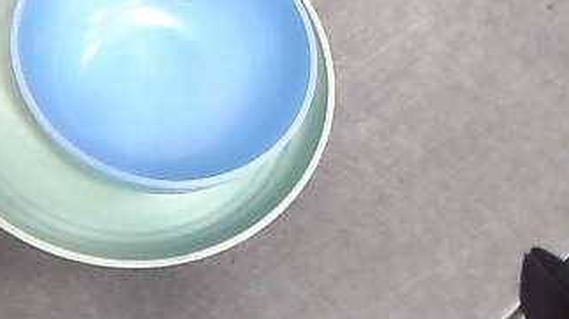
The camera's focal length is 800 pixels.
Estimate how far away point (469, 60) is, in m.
0.457
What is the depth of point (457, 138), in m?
0.432
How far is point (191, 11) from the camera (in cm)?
41.3
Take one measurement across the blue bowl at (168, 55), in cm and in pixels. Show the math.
Physical size ≈ 13.7 cm
Opposite edges: (13, 55), (316, 55)
Size in pixels = 316 − 13 = 303 px
